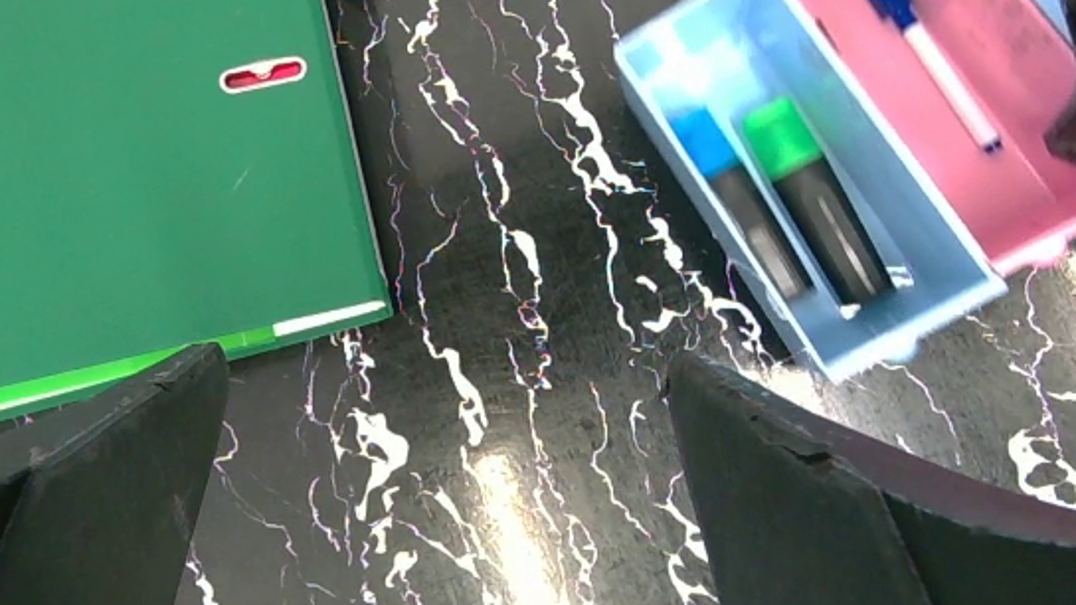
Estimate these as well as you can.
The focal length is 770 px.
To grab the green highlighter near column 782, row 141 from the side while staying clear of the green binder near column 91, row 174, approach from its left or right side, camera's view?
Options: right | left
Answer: right
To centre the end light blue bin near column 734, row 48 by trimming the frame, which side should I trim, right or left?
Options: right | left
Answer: left
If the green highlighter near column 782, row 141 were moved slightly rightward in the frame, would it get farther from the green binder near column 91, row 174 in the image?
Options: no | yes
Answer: yes
